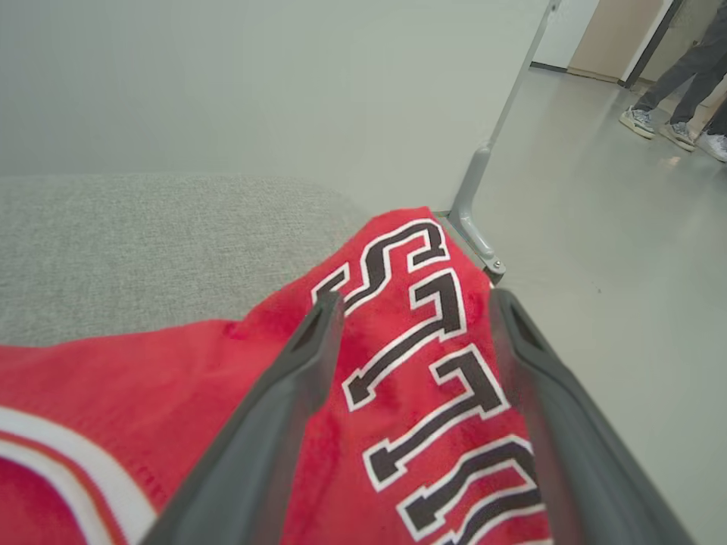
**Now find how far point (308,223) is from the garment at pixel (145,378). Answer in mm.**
145 mm

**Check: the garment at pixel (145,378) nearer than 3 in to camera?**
no

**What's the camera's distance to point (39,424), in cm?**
10.8 cm

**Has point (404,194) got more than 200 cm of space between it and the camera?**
no

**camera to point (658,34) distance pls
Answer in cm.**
278.1 cm

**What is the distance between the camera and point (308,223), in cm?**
25.2 cm

